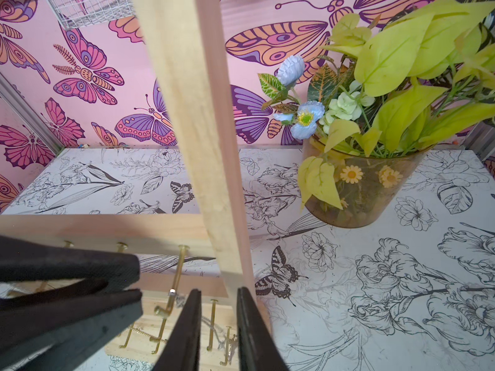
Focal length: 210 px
Input: State the lateral offset of the potted plant with respect to the gripper tips. Answer in a sentence.
Output: My estimate is 22.3 cm right.
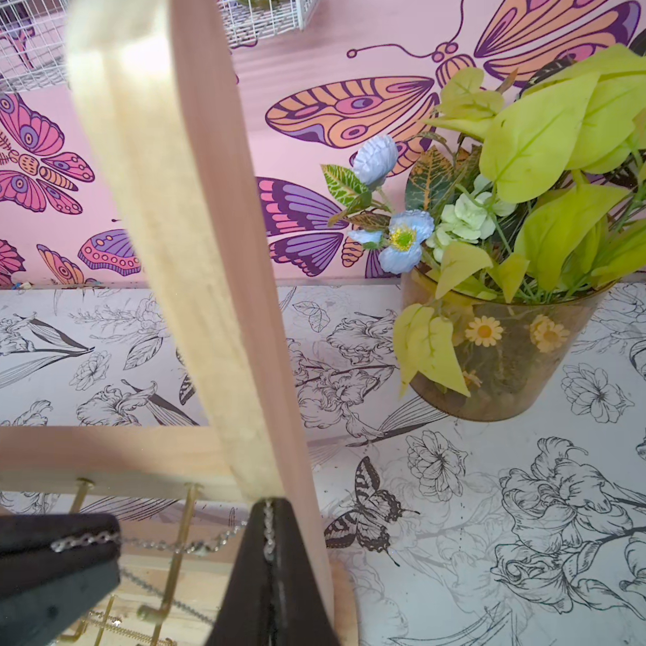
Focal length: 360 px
Input: State the lateral offset of the potted plant with respect to the gripper tips. Answer in a sentence.
Output: My estimate is 21.4 cm right.
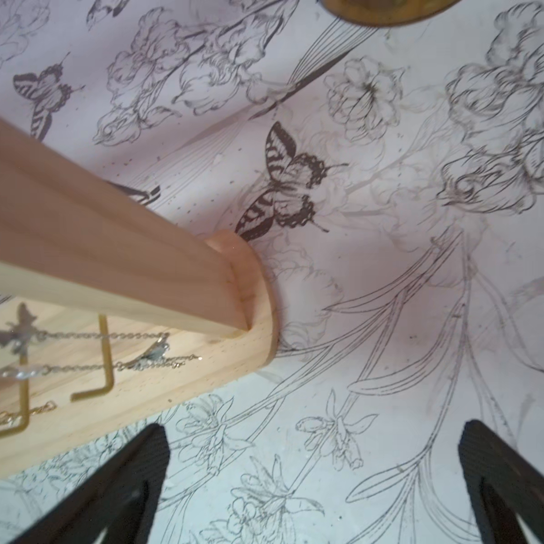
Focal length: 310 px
Input: State the lateral offset of the light-wood stand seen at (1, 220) with respect to the gripper tips. Answer in a sentence.
Output: My estimate is 7.1 cm left.
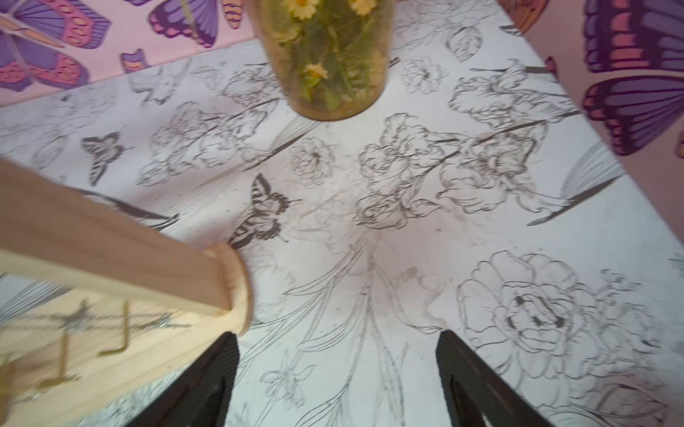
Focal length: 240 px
Input: State the lateral offset of the light-wood stand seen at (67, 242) with respect to the gripper tips. Answer in a sentence.
Output: My estimate is 11.8 cm left.
